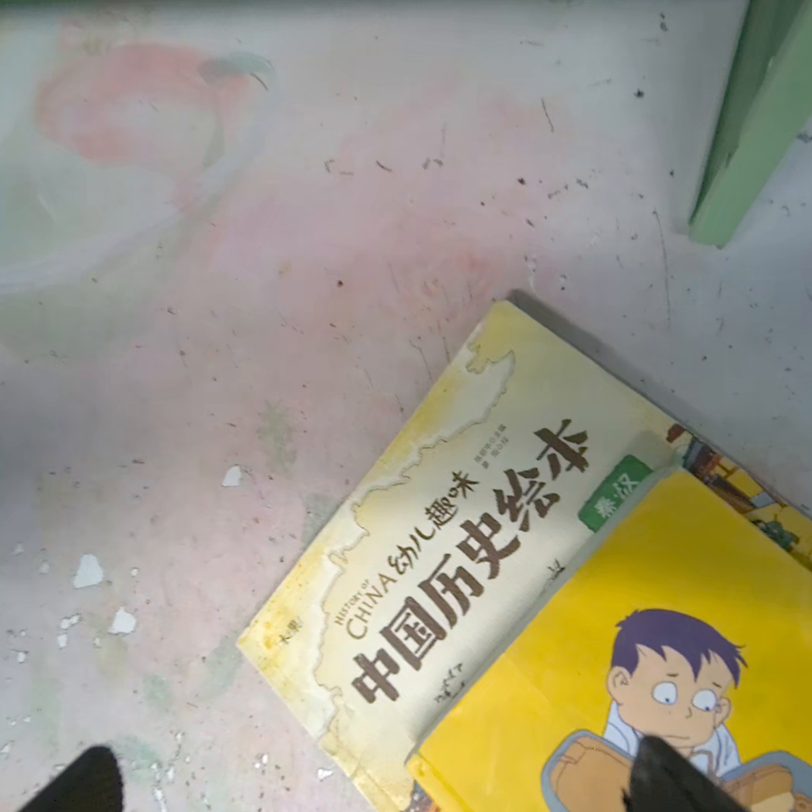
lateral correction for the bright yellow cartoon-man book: right
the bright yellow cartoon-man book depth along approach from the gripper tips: 0.07 metres
